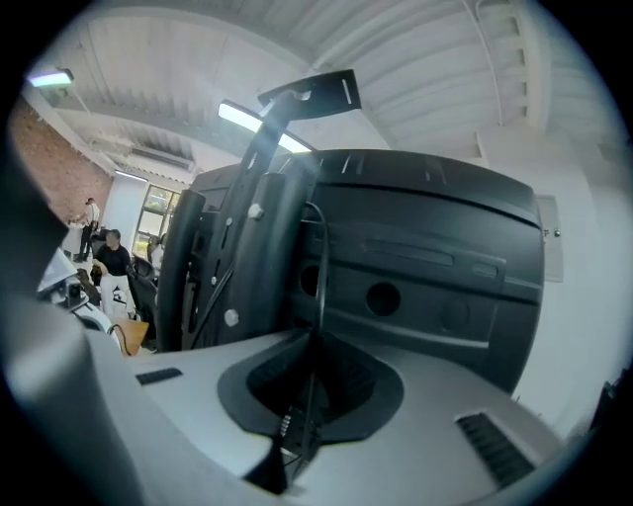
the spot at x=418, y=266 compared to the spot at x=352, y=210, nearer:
the spot at x=418, y=266
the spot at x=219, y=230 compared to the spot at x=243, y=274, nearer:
the spot at x=243, y=274
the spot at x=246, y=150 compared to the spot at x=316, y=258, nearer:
the spot at x=316, y=258
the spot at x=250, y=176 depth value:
20.7 cm
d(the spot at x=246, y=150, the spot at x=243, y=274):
23.2 cm
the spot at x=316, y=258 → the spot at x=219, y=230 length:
17.1 cm
